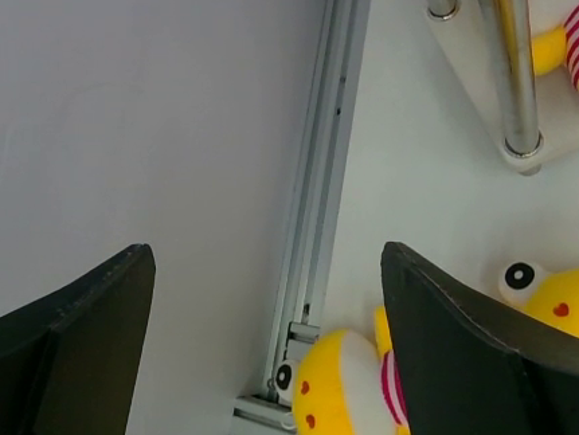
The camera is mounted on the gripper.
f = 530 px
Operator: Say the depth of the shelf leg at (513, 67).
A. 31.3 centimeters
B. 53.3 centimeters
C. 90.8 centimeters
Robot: A.
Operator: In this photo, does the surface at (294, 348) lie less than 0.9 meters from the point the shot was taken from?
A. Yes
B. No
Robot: A.
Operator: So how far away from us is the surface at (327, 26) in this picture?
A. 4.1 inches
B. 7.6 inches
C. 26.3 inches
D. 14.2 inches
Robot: C.
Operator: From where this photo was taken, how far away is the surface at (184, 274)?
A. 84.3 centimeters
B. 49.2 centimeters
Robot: B.
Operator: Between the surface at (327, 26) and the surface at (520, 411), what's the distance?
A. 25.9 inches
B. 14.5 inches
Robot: A.
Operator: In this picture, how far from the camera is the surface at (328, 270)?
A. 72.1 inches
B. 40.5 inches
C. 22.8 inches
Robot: C.
